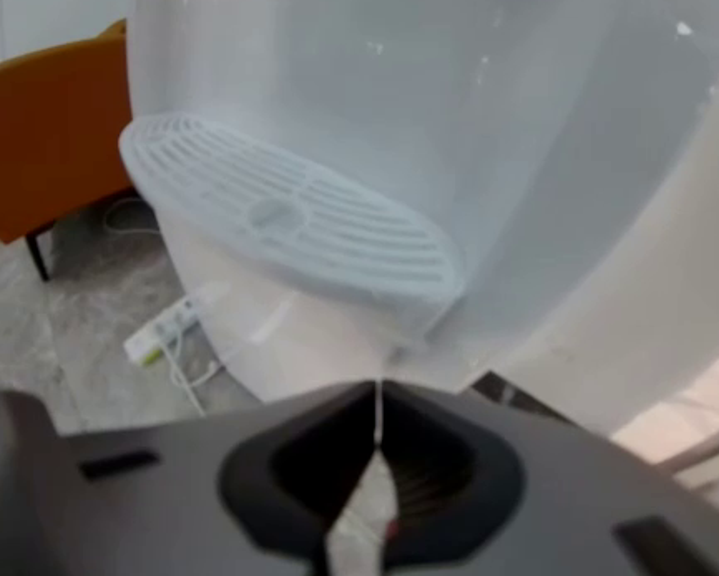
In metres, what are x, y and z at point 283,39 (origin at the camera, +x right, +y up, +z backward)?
(-0.035, 0.102, -0.072)

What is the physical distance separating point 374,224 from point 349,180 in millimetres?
26

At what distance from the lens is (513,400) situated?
0.468 m

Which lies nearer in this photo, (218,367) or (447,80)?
(447,80)

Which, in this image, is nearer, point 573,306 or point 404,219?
point 404,219

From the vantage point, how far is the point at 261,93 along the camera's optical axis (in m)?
0.094

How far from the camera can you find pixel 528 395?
1.442ft

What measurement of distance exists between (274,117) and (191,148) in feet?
0.164

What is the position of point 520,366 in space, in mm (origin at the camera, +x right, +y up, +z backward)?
(301, -155, -412)

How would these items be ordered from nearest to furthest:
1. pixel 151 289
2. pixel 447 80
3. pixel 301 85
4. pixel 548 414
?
pixel 447 80, pixel 301 85, pixel 548 414, pixel 151 289

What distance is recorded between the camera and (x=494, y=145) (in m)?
0.061

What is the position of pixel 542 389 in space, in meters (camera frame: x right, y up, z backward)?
(0.356, -0.211, -0.410)

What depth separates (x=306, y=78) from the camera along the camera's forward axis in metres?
0.079

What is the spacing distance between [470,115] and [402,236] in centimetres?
4.5

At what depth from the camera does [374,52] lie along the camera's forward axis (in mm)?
61

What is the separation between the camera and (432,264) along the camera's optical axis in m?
0.079

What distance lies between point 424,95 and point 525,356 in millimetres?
473

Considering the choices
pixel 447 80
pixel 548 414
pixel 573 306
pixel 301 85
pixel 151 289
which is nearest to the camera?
pixel 447 80

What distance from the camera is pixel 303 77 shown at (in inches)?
3.11

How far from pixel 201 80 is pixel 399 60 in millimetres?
134

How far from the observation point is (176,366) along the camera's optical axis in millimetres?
429

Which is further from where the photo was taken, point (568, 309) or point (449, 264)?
point (568, 309)

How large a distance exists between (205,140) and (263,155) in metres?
0.043
